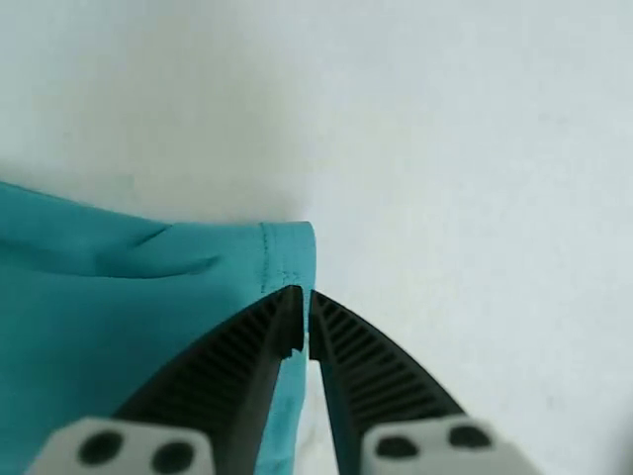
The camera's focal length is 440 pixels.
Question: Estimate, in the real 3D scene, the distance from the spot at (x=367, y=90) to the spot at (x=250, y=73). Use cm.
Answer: 4.7 cm

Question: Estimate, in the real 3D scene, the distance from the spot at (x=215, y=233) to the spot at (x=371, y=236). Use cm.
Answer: 6.2 cm

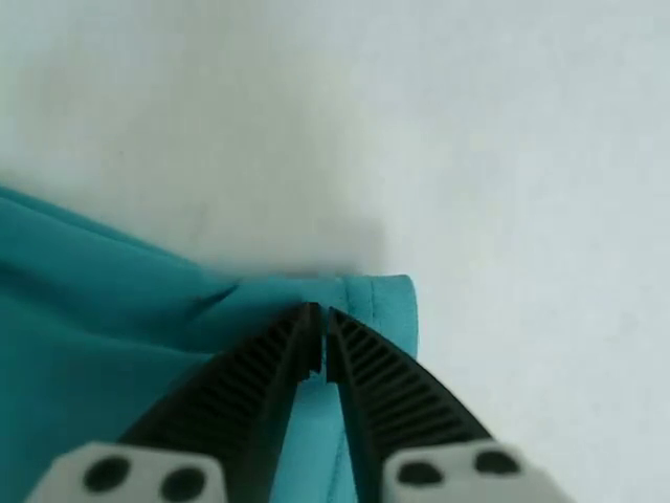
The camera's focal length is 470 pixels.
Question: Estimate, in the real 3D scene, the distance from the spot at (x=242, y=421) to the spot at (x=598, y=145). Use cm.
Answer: 14.0 cm

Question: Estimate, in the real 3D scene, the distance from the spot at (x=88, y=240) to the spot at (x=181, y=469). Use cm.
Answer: 9.7 cm

